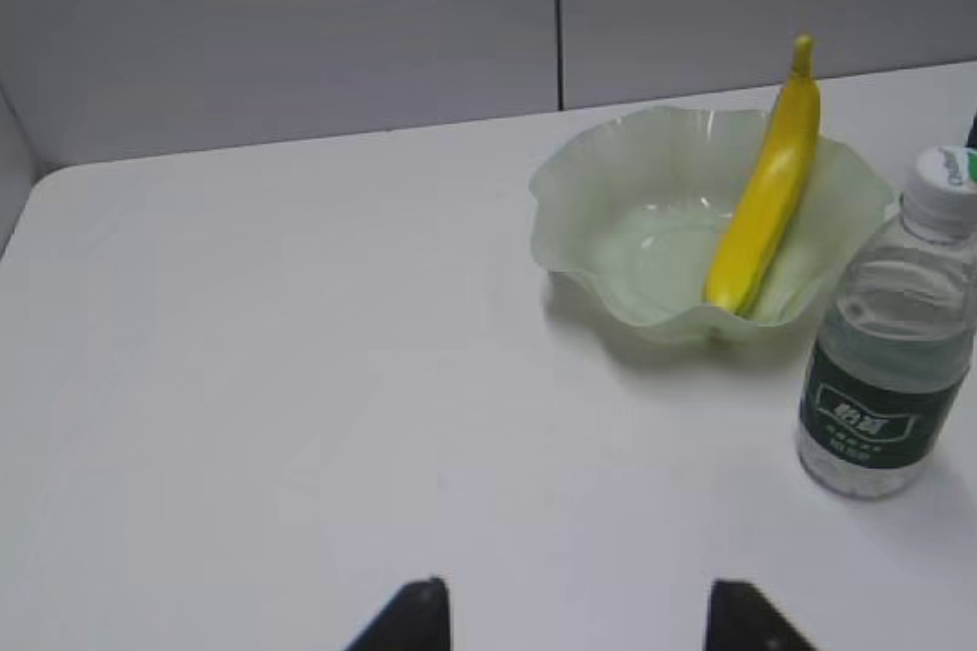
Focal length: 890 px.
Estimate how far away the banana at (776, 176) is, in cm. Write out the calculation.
Actual span ≈ 3.1 cm
Edge pixels: (755, 168), (803, 186)
Span in the image = √((803 − 755)² + (186 − 168)²) = 51 px
Distance from the camera = focal length × actual span / span in the image = 890 × 3.1 / 51 = 54.1 cm
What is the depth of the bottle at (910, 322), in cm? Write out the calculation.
Actual span ≈ 5.9 cm
Edge pixels: (838, 290), (971, 349)
Span in the image = √((971 − 838)² + (349 − 290)²) = 145 px
Distance from the camera = focal length × actual span / span in the image = 890 × 5.9 / 145 = 36.2 cm
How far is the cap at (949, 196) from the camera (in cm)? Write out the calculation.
Actual span ≈ 3.2 cm
Edge pixels: (937, 231), (967, 148)
Span in the image = √((967 − 937)² + (231 − 148)²) = 88 px
Distance from the camera = focal length × actual span / span in the image = 890 × 3.2 / 88 = 32.4 cm
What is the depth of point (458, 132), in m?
0.691
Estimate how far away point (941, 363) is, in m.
0.371
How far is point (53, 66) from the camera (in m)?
0.623
